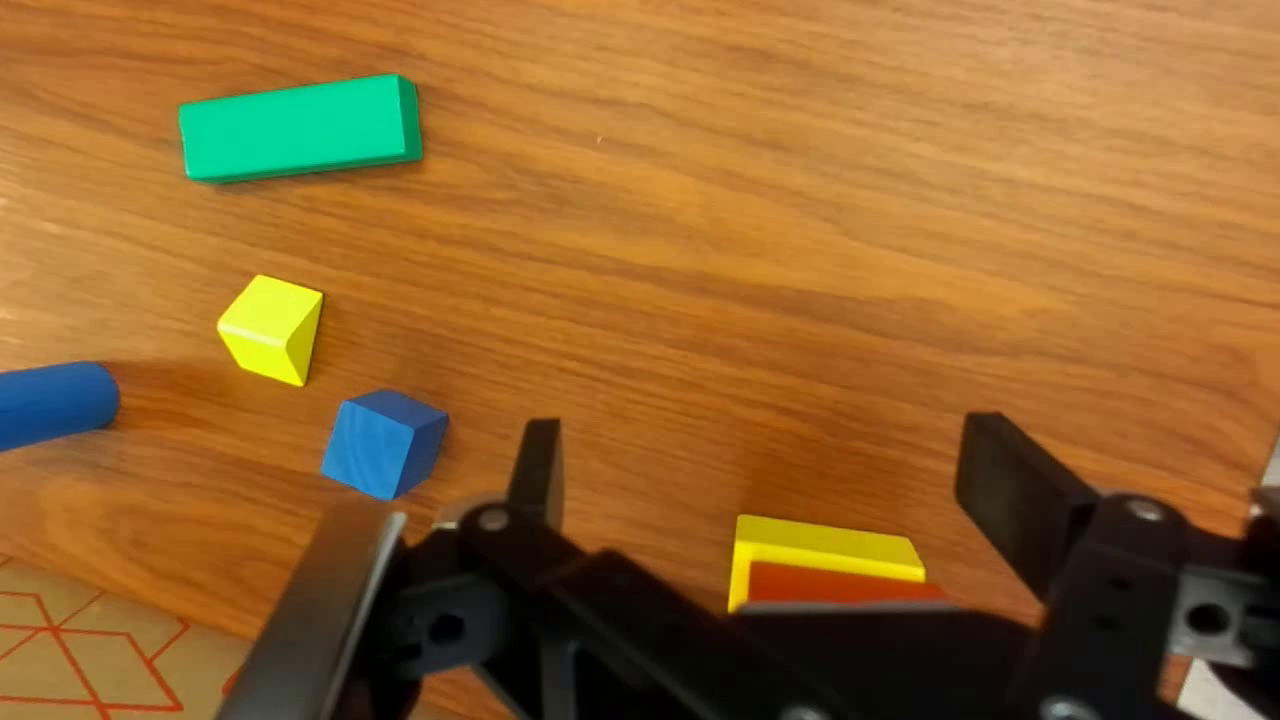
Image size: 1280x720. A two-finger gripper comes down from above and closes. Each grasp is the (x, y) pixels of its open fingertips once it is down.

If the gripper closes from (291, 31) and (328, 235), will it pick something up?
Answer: Yes

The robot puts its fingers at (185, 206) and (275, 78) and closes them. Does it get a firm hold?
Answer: No

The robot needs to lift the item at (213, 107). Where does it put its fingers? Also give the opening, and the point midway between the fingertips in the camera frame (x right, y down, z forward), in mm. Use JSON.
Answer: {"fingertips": [[299, 64], [316, 203]], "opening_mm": 52, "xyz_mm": [-127, -87, 281]}

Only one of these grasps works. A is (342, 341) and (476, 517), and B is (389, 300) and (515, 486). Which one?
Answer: A

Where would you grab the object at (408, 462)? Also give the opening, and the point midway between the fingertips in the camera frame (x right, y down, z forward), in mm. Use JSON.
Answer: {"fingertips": [[354, 493], [434, 372]], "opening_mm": 60, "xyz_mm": [-95, 29, 284]}

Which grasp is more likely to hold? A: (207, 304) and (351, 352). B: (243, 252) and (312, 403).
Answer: A

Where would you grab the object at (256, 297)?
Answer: [[207, 304], [350, 353]]

